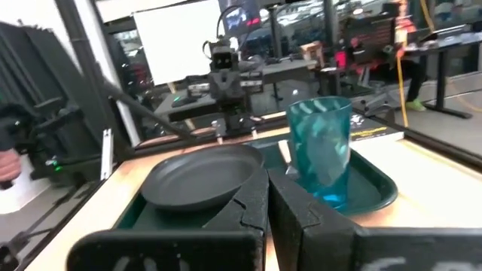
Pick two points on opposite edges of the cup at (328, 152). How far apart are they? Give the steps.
Actual size ~ 7.5 cm
Edge pixels: (294, 152), (349, 152)
Size in pixels = 349 - 294 = 55 px
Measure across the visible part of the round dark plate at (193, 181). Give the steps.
Actual size ~ 24.1 cm
Edge pixels: (141, 194), (263, 164)
Size in pixels = sqrt((263 - 141)**2 + (194 - 164)**2) = 126 px
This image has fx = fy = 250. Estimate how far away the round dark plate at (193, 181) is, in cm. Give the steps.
Distance from the camera = focal length * actual size / size in pixels = 250 * 24.1 / 126 = 47.8 cm
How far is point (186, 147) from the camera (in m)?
0.76
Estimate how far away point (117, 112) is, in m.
0.73
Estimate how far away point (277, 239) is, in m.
0.09
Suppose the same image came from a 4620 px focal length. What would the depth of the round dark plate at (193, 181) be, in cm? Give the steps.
Distance from the camera = focal length * actual size / size in pixels = 4620 * 24.1 / 126 = 883.7 cm
